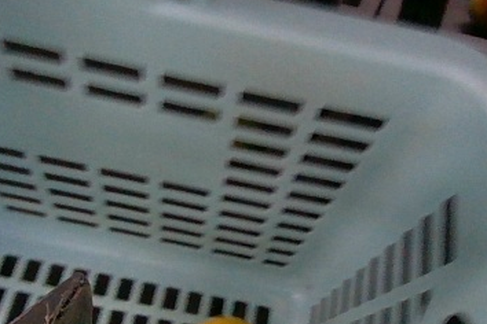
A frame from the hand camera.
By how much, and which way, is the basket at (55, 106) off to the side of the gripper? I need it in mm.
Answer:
left by 98
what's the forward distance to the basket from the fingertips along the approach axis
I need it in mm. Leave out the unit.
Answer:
134
